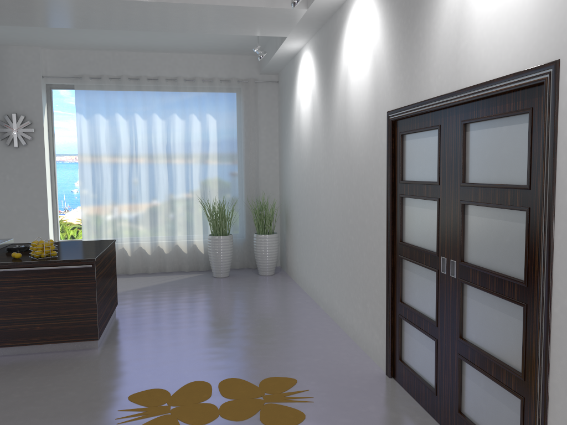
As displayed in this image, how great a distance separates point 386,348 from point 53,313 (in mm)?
2938

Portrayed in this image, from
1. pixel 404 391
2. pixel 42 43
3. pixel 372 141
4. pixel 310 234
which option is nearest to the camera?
pixel 404 391

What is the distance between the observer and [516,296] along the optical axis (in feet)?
7.71

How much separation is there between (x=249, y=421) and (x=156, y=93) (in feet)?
19.2

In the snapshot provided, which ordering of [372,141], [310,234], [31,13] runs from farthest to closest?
[310,234], [31,13], [372,141]

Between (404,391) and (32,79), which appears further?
(32,79)

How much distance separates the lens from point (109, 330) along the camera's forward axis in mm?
5075

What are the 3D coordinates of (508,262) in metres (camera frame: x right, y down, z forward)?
(1.11, 0.24, 2.43)

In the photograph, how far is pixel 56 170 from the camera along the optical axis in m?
7.70

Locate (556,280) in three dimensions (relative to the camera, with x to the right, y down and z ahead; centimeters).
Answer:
(114, 28, 206)

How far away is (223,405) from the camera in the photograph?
340cm

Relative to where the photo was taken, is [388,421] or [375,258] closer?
[388,421]

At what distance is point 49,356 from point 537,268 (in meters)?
4.02

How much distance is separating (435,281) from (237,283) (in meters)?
4.34

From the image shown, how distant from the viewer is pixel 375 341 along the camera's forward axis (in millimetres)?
4128

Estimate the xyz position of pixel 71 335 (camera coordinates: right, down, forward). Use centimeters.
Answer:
(-192, 112, 446)

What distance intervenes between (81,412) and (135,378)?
0.58 metres

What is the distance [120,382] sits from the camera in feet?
12.5

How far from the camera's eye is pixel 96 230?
7659 millimetres

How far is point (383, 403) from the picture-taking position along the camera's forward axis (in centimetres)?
342

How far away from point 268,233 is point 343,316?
2816mm

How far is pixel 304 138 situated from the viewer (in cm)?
640
